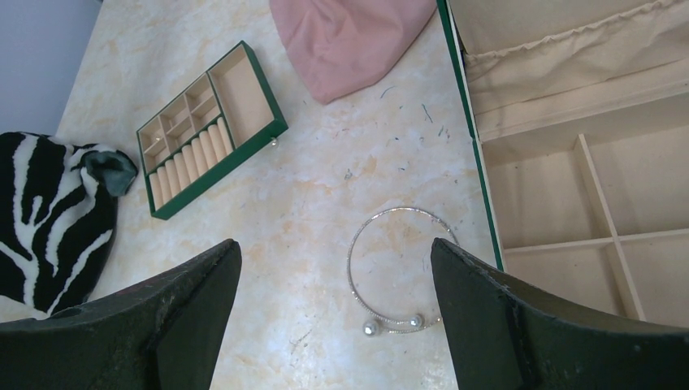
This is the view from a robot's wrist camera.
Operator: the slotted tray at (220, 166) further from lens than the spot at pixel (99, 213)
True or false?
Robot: False
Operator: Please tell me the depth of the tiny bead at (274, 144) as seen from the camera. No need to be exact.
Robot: 42cm
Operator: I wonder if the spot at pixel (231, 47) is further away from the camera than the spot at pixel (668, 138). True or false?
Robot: True
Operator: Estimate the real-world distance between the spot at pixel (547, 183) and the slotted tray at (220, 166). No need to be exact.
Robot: 35cm
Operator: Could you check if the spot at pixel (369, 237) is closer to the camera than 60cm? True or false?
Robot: True
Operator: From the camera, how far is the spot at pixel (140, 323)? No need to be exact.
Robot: 7cm
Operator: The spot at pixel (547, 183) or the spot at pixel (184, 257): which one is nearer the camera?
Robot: The spot at pixel (547, 183)
